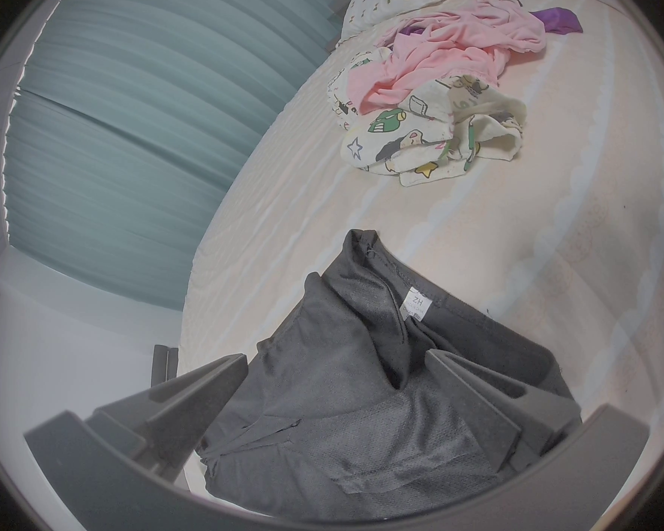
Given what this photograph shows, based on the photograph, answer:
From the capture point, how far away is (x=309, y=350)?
18.2 centimetres

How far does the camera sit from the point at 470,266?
117 mm

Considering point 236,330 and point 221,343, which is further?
point 221,343

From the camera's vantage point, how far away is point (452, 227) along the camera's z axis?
13.3 cm

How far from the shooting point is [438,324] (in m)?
0.119

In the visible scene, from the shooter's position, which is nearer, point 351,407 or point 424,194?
point 351,407

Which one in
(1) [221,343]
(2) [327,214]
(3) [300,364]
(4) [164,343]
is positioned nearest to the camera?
(3) [300,364]

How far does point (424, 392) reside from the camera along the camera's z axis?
0.343 feet

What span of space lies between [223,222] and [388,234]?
32.46 inches

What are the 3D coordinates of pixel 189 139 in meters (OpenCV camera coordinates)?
(-0.968, -0.850, 0.980)

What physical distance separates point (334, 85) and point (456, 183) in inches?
10.47

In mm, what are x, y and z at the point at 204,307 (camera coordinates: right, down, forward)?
(-425, 143, 572)

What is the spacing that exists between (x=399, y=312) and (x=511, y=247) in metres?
0.090

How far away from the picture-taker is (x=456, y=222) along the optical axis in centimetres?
13.1

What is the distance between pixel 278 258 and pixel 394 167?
0.209 m

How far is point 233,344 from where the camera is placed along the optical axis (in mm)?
329

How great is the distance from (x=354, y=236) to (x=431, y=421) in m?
0.154

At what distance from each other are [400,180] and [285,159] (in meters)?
0.386

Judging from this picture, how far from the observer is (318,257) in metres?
0.232

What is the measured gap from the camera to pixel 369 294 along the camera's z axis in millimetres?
156

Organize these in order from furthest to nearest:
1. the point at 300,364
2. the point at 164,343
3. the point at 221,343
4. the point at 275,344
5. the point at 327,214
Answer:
the point at 164,343 → the point at 221,343 → the point at 327,214 → the point at 275,344 → the point at 300,364

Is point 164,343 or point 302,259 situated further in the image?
point 164,343

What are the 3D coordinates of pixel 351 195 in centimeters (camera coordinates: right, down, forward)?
(2.4, -8.3, 22.4)
